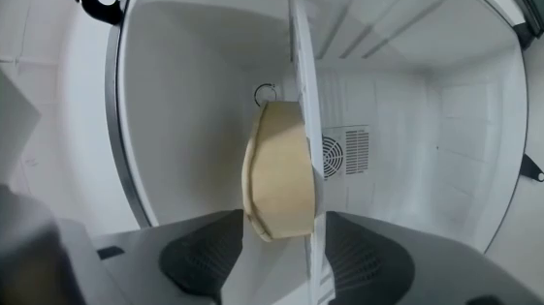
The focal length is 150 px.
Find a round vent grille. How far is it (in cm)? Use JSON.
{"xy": [332, 148], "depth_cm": 26.3}
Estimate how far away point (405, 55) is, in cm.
18.0
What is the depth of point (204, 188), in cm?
14.0
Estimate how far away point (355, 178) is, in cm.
27.1
